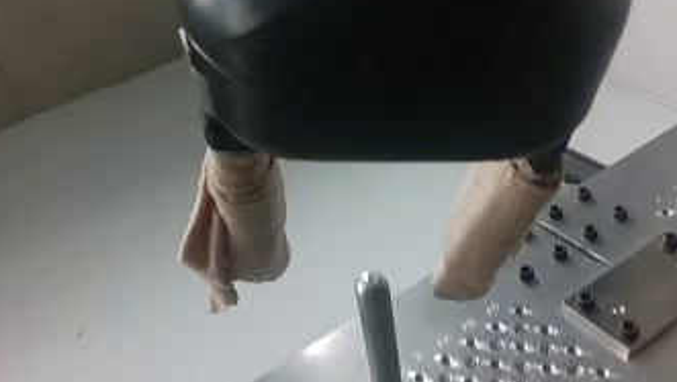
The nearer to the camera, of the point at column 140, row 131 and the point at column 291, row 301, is the point at column 291, row 301.
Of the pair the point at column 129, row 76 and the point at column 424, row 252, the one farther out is the point at column 129, row 76.
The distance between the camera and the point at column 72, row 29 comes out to 8 ft.
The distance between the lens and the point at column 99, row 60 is 8 ft.
